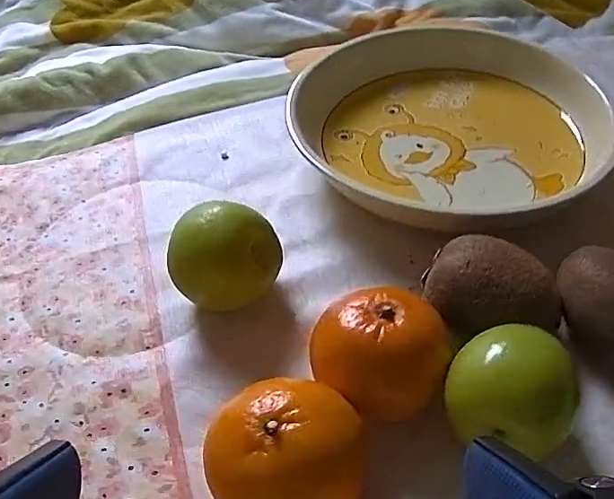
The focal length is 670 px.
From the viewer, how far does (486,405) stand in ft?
0.780

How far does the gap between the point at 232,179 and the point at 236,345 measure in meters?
0.126

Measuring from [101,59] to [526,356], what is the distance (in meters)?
0.793

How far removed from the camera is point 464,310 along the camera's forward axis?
0.283 m

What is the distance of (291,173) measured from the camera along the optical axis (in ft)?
1.327

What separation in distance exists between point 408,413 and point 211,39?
0.752m

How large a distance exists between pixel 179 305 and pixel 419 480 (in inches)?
5.96

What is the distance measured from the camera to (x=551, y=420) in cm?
23.4

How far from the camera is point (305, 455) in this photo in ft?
0.736

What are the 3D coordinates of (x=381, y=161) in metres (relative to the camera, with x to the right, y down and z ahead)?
(0.045, -0.052, 0.396)

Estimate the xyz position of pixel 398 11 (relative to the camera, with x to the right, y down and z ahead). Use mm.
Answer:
(132, -341, 912)

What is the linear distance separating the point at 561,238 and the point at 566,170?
0.052 m

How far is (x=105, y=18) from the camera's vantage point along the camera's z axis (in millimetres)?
967

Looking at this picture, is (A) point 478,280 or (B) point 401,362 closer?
(B) point 401,362

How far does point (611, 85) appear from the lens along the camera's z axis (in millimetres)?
454

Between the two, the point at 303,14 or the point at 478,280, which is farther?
the point at 303,14

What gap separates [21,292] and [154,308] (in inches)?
3.36

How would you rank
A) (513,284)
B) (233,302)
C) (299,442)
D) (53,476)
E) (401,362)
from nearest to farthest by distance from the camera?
1. (53,476)
2. (299,442)
3. (401,362)
4. (513,284)
5. (233,302)

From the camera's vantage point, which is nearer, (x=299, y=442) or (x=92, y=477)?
(x=299, y=442)

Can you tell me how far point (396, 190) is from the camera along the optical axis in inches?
14.79

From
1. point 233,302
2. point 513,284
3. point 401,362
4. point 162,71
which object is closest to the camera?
point 401,362

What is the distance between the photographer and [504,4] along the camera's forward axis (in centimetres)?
88.2

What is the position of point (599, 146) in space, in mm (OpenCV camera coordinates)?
(173, -63, 369)
